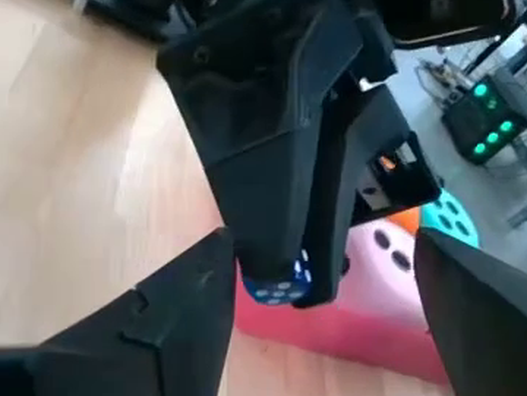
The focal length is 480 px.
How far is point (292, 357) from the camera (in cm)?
34.2
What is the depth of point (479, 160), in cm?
343.2
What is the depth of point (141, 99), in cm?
43.1
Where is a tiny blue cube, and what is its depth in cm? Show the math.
Location: (271, 294)
Opposite edges: (252, 297), (309, 272)
Size in pixels = sqrt((309 - 252)**2 + (297 - 272)**2) = 62 px
Physical size ~ 1.6 cm
Distance = focal length * physical size / size in pixels = 480 * 1.6 / 62 = 12.4 cm
